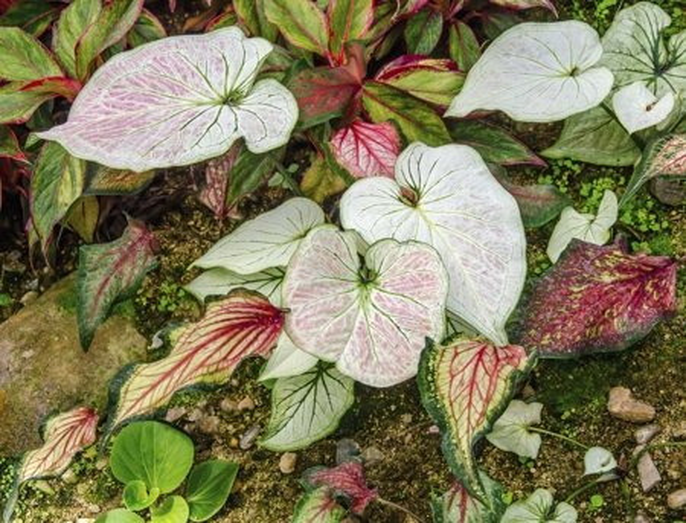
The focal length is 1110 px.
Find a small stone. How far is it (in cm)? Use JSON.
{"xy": [628, 406], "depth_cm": 106.4}
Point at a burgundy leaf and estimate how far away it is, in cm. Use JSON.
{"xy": [595, 301], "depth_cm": 100.8}
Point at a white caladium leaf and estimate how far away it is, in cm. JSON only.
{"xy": [179, 104], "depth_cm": 97.2}
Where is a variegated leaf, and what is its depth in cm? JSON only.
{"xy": [468, 398], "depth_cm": 89.4}
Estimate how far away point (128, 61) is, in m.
0.984
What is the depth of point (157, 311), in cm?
121.9
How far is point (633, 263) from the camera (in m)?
1.010
